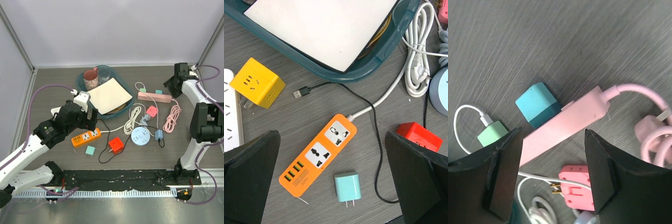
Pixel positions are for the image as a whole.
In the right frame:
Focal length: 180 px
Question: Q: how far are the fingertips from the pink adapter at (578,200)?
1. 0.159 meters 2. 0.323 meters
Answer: 1

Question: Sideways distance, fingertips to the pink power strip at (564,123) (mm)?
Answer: 12 millimeters right

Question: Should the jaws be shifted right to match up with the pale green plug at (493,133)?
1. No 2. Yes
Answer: 1

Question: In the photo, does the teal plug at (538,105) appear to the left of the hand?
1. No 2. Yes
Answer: 2

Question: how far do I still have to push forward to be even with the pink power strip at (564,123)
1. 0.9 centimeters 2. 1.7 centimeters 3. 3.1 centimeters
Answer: 3

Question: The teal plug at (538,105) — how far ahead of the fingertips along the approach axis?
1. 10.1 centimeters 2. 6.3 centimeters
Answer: 2

